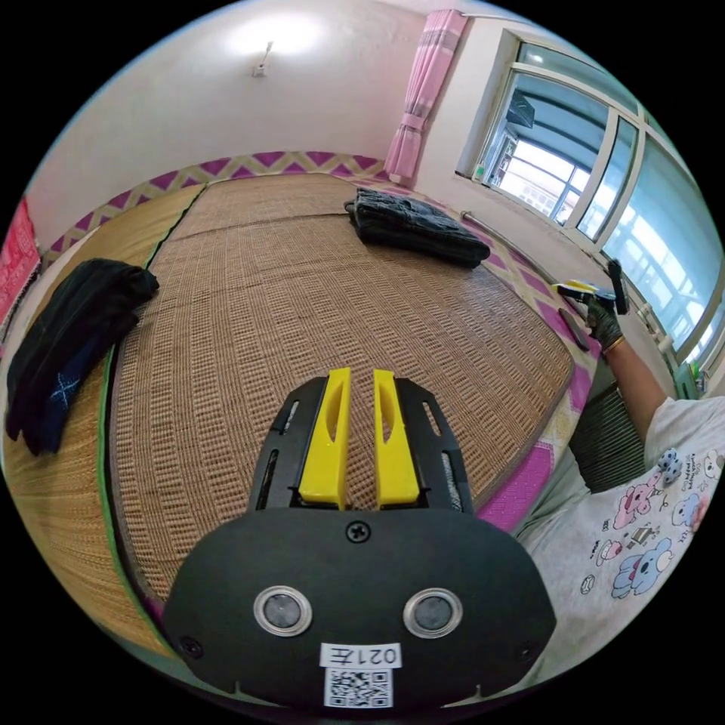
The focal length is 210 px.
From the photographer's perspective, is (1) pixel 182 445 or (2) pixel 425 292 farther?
(2) pixel 425 292

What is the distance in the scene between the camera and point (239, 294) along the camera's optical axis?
330mm

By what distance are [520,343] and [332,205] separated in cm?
85.1

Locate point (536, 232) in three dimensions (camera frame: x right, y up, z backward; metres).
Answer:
(1.083, 0.865, -0.924)

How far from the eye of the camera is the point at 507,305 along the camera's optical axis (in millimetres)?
518

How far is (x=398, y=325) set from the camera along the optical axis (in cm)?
36.0

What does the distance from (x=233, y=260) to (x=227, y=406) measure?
0.359 meters

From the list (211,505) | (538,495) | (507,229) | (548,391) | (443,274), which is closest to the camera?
(211,505)

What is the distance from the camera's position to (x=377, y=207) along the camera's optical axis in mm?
463

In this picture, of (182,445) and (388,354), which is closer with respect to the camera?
(182,445)

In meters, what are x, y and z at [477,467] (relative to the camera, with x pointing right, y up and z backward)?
(0.149, -0.130, -0.245)

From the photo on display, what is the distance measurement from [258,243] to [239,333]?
32.6 cm

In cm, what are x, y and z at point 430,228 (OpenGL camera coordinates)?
(18.0, 38.8, -50.2)

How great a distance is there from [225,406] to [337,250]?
0.436 metres

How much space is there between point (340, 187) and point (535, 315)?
1.281 m

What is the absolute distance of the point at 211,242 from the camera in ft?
1.419

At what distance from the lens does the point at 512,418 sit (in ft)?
0.985

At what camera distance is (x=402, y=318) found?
1.224 feet

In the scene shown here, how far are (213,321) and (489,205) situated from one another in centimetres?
175.2

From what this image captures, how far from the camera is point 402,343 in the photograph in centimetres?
33.7

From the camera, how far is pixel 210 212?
22.90 inches

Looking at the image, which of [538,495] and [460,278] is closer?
[538,495]

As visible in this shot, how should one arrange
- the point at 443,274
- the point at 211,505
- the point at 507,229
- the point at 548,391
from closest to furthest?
the point at 211,505 < the point at 548,391 < the point at 443,274 < the point at 507,229
